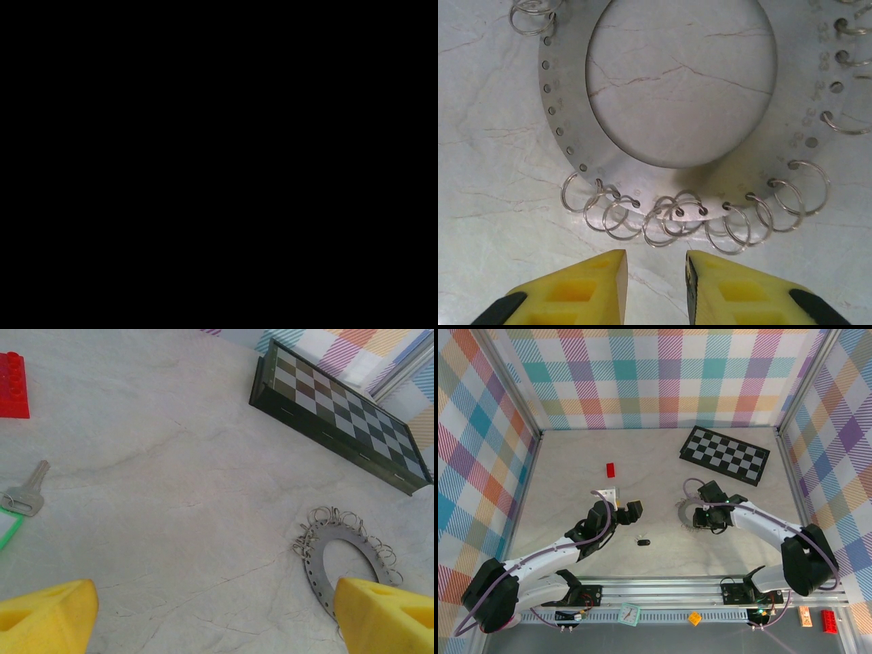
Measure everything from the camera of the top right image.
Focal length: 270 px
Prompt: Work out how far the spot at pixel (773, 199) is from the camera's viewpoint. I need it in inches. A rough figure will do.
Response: 5

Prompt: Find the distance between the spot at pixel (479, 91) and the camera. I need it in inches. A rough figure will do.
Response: 6

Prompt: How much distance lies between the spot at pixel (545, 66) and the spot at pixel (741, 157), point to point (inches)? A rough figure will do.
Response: 4

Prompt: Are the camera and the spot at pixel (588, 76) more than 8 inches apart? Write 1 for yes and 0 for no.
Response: 0

